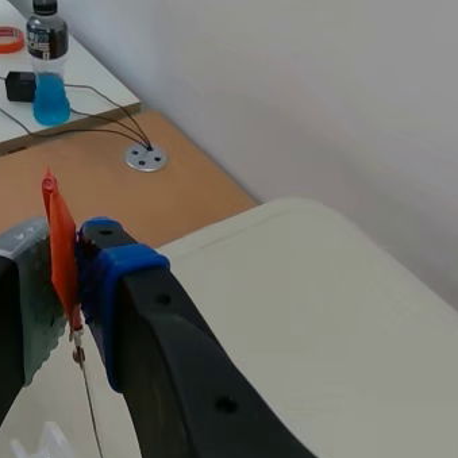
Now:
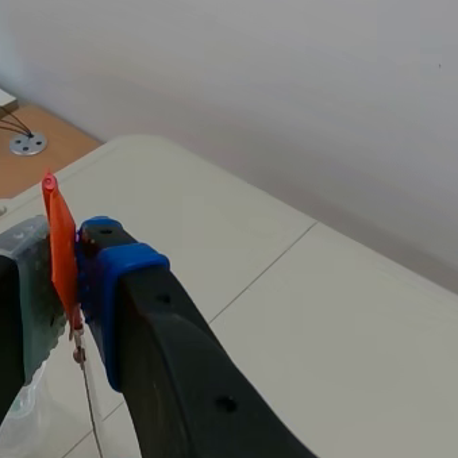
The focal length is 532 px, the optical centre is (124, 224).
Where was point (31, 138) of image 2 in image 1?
[150, 151]
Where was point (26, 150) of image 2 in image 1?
[142, 165]
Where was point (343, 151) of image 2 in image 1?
out of view
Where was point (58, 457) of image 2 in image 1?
out of view
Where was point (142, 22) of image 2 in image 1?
[329, 56]
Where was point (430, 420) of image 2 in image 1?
out of view
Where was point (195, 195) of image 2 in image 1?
[376, 303]
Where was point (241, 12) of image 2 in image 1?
out of view
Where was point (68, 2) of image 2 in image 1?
[237, 11]
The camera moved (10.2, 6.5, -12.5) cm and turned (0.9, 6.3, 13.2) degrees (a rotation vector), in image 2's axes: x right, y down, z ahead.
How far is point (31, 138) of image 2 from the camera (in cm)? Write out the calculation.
In image 1: (150, 151)
Lens distortion: small
Corrected for the turn = (150, 151) rotated by (-0.9, -6.3, -13.2) degrees = (76, 162)
Parallax in x = 76 − 31 = 45 px
Pixels from centre = 76 − 124 = -48 px
Depth = (focal length × move right − pixels from centre × move ahead) / parallax = (532 × 10.2 − (-48) × (-12.5)) / 45 = (5426.4 − 600) / 45 = 4826.4 / 45 = 107.3 cm
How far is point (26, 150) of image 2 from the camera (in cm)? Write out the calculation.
In image 1: (142, 165)
Lens distortion: small
Corrected for the turn = (142, 165) rotated by (-0.9, -6.3, -13.2) degrees = (71, 177)
Parallax in x = 71 − 26 = 45 px
Pixels from centre = 71 − 124 = -53 px
Depth = (focal length × move right − pixels from centre × move ahead) / parallax = (532 × 10.2 − (-53) × (-12.5)) / 45 = (5426.4 − 662.5) / 45 = 4763.9 / 45 = 105.9 cm
